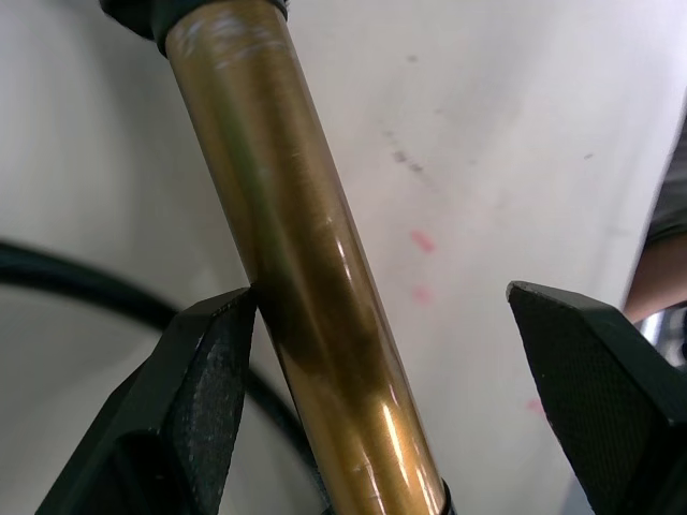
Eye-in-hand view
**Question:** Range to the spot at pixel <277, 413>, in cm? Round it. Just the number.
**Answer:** 11

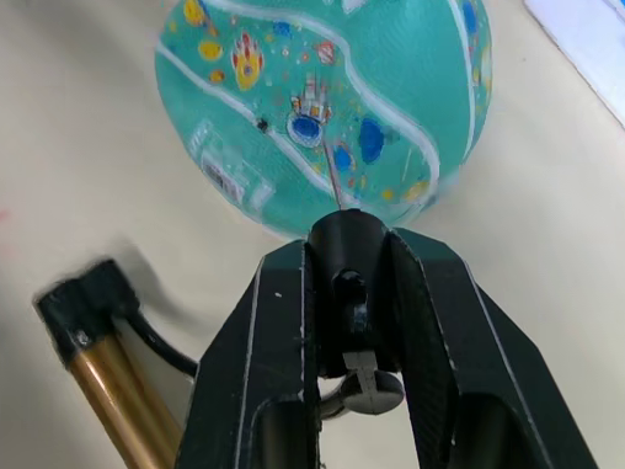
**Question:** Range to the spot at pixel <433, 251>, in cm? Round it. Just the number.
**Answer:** 9

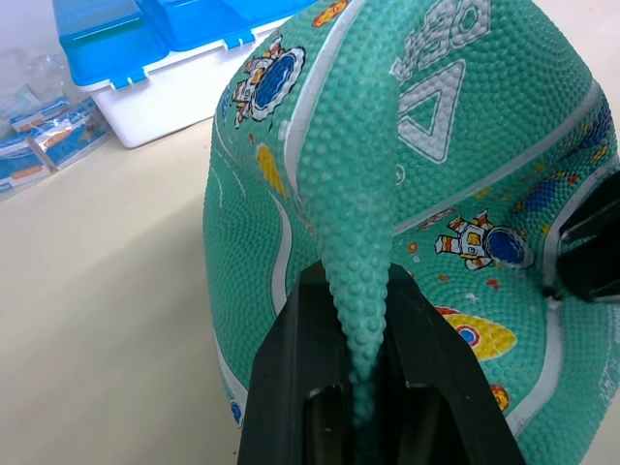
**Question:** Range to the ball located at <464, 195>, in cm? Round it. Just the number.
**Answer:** 13

